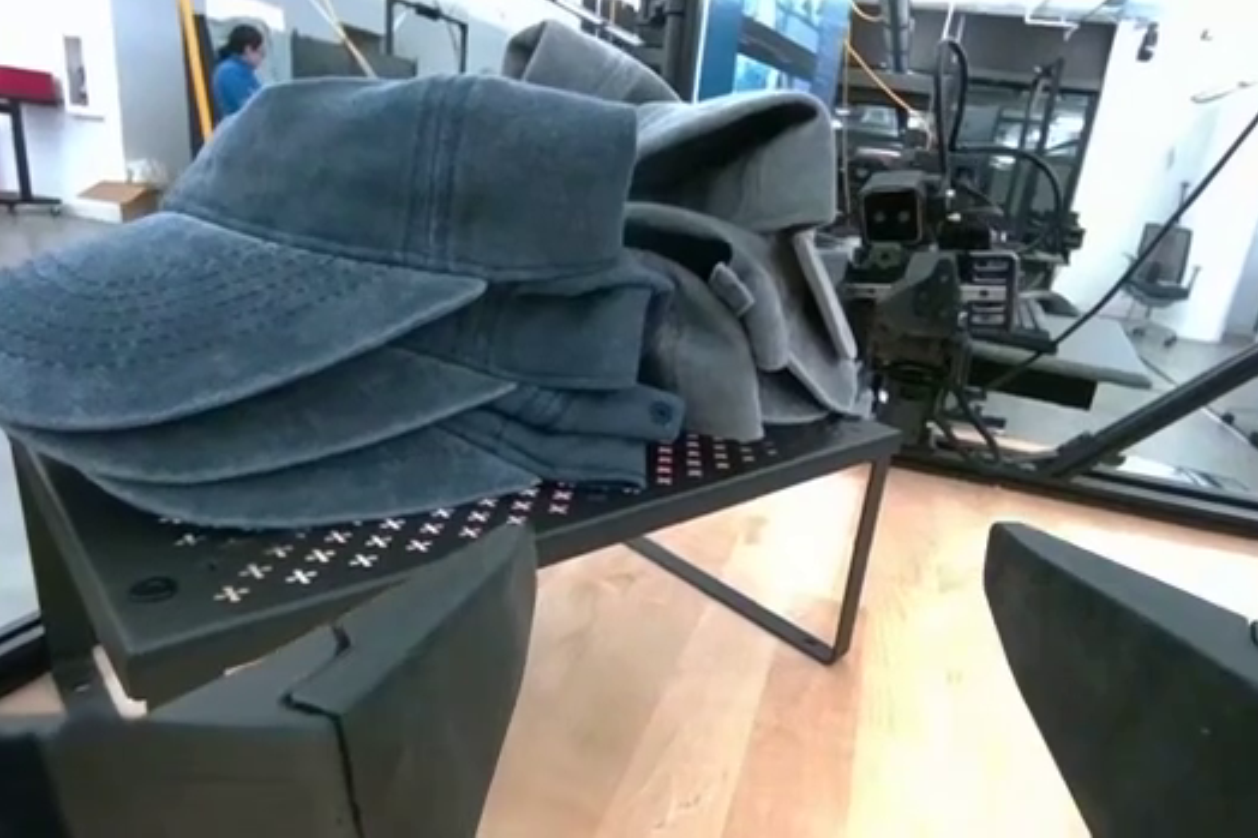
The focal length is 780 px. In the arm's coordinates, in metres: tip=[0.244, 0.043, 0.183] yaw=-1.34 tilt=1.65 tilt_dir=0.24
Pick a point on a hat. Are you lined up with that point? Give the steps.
Hat: pixel (330, 236)
Where the gripper would land if lowered straight down: below the picture
Gap right in the picture ≈ -0.112 m
Gap up in the picture ≈ 0.118 m
Picture right, in the arm's axes = (cos(yaw), sin(yaw)) = (cos(-1.34), sin(-1.34)) = (0.229, -0.973)
Picture up, in the arm's axes = (-sin(yaw), cos(yaw)) = (0.973, 0.229)
Move = gap right × picture right + gap up × picture up = -0.112 × (0.229, -0.973) + 0.118 × (0.973, 0.229) = (0.089, 0.136) m
Target = tip + move = (0.244, 0.043) + (0.089, 0.136) = (0.333, 0.179) m
Distance to move = √(0.089² + 0.136²) = 0.163 m
Lined up (within 0.02 m)? 0.163 ≥ 0.02, so no
